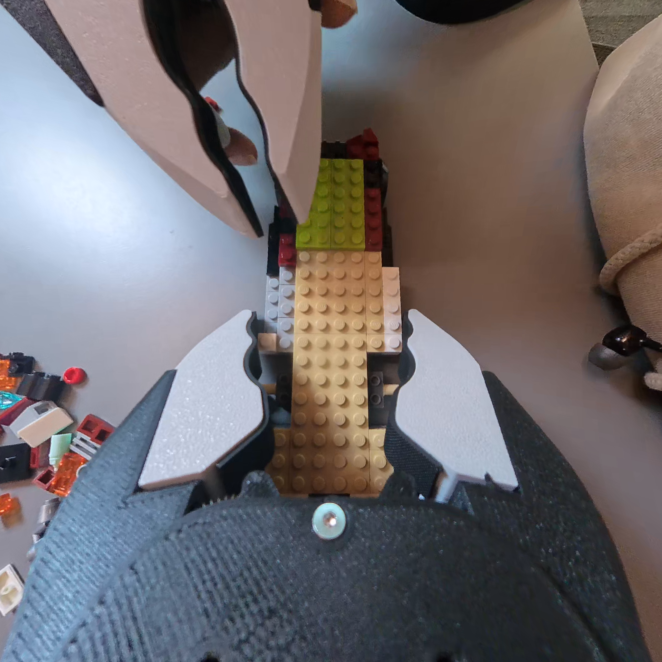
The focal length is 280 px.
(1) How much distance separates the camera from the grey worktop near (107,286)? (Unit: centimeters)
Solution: 14.8
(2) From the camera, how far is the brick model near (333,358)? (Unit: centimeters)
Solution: 12.3
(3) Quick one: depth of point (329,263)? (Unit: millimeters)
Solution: 132
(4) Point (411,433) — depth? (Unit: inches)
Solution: 2.7
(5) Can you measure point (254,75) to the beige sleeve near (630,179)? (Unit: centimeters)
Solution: 17.5
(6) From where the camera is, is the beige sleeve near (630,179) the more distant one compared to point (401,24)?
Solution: No
